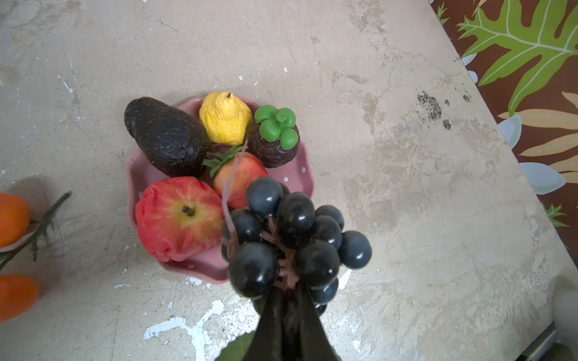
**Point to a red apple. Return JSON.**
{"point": [178, 219]}

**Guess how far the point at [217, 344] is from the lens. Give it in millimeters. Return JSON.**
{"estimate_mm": 201}

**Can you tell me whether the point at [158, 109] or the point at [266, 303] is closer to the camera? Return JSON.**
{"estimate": "point at [266, 303]"}

